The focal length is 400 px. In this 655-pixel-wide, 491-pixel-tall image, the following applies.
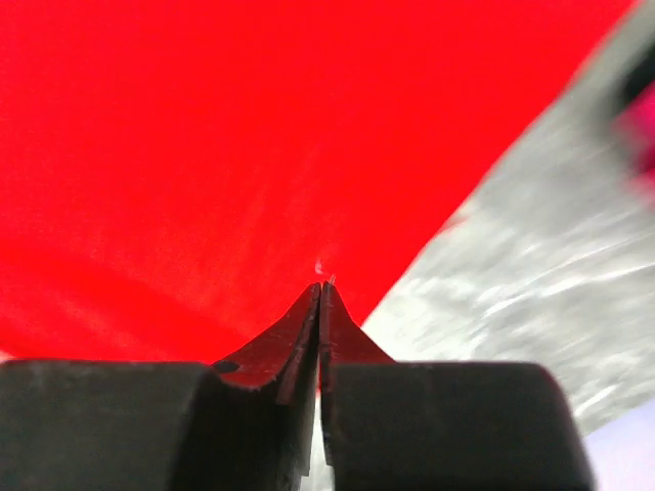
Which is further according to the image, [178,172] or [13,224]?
[13,224]

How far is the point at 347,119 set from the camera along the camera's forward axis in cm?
20.0

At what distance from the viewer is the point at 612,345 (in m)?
0.298

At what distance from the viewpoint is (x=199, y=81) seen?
193mm

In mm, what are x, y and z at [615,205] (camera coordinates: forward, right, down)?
(235, 165, -23)

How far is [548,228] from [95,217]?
27.2 centimetres

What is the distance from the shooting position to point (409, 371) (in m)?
0.034

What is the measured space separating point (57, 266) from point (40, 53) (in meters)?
0.130

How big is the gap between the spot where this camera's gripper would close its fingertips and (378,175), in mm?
89

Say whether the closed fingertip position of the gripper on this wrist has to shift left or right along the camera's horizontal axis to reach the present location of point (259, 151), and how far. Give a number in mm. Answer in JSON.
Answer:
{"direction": "left", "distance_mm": 34}

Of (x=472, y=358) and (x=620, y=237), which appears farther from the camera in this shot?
(x=472, y=358)

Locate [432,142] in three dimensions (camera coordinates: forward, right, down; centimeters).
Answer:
(20.6, 5.0, -5.2)

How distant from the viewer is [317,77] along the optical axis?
0.190m

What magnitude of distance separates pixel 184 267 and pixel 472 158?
18.1cm

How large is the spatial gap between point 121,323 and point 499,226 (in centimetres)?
26.2

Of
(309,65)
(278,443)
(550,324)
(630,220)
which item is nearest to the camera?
(278,443)

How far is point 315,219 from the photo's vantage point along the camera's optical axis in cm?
22.6

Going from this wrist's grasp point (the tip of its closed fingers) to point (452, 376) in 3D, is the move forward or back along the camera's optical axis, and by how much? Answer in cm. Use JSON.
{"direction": "back", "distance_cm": 11.6}

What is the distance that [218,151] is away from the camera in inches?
8.26

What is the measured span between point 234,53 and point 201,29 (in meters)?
0.017

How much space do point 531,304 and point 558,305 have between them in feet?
0.061

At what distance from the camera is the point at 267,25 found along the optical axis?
0.586 ft

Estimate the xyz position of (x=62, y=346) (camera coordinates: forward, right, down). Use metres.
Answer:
(0.289, -0.198, 0.075)

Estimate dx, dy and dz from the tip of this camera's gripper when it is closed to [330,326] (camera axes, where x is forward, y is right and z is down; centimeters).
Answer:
(-4.9, 0.4, 0.2)

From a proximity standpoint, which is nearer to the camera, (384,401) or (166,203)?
(384,401)

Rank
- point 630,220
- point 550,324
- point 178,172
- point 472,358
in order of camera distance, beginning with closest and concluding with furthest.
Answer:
point 178,172, point 630,220, point 550,324, point 472,358

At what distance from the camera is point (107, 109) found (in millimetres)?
201
